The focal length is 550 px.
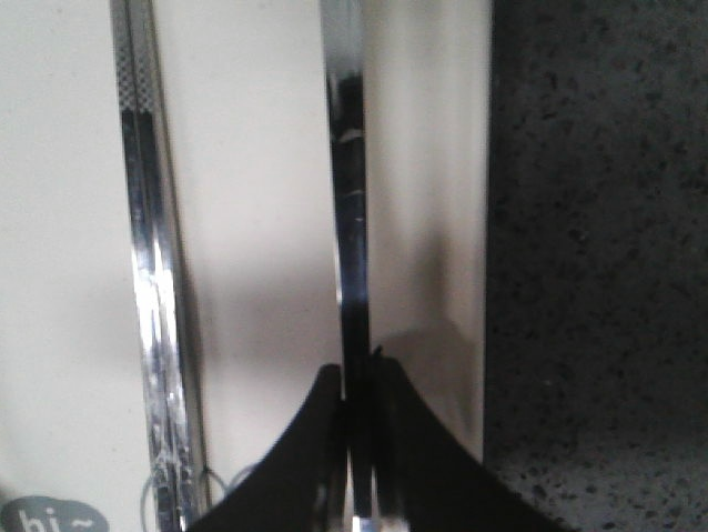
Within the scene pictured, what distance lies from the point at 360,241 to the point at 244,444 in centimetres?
7.0

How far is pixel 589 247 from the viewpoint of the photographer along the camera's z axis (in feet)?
0.40

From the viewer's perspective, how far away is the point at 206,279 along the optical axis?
0.13 m

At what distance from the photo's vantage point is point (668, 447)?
129 millimetres

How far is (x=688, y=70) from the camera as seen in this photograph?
111 millimetres

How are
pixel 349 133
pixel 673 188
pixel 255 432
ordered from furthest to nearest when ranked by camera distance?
pixel 255 432 > pixel 673 188 > pixel 349 133

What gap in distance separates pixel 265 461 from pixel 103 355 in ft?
0.26

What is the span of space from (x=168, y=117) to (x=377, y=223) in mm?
53

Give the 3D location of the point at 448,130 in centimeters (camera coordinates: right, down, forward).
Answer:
(2.0, -2.8, 11.4)

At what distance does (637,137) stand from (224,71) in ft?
0.29

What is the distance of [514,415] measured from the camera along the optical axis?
0.431 feet

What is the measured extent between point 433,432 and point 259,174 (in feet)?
0.23

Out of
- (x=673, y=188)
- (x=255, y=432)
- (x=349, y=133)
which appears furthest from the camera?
(x=255, y=432)

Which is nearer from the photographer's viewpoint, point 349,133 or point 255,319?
point 349,133

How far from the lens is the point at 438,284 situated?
0.12m

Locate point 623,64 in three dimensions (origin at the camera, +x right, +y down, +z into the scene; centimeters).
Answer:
(5.5, -4.1, 11.2)

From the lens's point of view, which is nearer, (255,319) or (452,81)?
(452,81)

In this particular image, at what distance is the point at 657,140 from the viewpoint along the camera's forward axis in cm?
11.5

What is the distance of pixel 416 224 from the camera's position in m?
0.12

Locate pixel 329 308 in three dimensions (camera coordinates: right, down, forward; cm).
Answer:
(-0.6, 1.0, 12.9)

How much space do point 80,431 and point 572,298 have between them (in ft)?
0.42

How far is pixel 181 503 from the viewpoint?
14.4cm
